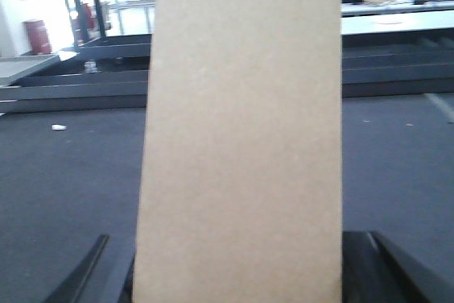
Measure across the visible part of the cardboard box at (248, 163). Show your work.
Physical size: about 4.8 cm
Edges: (142, 163), (341, 163)
Size in the image = 341 - 142 = 199 px
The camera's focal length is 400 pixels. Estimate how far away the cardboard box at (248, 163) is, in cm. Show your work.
Depth = focal length * physical size / size in the image = 400 * 4.8 / 199 = 9.6 cm
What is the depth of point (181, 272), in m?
0.092
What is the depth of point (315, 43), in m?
0.098
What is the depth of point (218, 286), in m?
0.091
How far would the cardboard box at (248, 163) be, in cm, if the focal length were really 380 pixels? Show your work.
Depth = focal length * physical size / size in the image = 380 * 4.8 / 199 = 9.2 cm
